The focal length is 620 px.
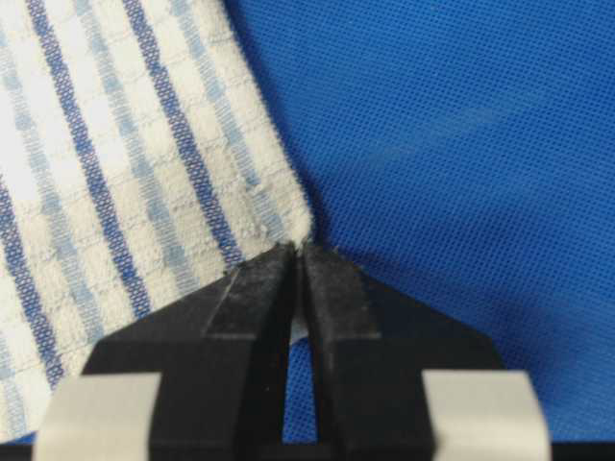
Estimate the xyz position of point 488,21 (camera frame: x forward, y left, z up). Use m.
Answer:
(0.170, -0.050, 0.059)

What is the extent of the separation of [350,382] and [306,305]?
62 millimetres

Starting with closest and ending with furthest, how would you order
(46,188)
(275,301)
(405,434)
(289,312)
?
1. (405,434)
2. (275,301)
3. (289,312)
4. (46,188)

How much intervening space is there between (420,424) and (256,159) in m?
0.10

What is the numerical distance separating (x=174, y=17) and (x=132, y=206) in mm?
54

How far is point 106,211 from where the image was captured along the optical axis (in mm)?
168

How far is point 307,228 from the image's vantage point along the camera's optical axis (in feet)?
0.53

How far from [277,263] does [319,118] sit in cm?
5.3

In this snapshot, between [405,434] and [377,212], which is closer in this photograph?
[405,434]

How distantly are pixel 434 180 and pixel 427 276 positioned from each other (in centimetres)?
2.6

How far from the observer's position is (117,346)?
0.08m

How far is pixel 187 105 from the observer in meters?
0.17

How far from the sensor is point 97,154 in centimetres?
17.0

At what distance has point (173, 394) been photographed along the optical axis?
0.252 feet

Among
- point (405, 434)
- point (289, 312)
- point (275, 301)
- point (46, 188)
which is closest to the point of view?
point (405, 434)

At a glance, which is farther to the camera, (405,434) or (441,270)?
(441,270)

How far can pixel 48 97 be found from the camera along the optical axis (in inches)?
6.83

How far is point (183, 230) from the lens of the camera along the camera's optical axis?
0.542ft

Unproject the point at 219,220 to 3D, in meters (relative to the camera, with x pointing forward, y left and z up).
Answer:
(0.164, 0.022, 0.005)

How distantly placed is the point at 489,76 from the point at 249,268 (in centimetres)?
8.6

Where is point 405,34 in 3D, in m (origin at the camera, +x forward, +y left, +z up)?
(0.171, -0.028, 0.056)

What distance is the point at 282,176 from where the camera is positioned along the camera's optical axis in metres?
0.16

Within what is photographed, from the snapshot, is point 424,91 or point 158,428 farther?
point 424,91
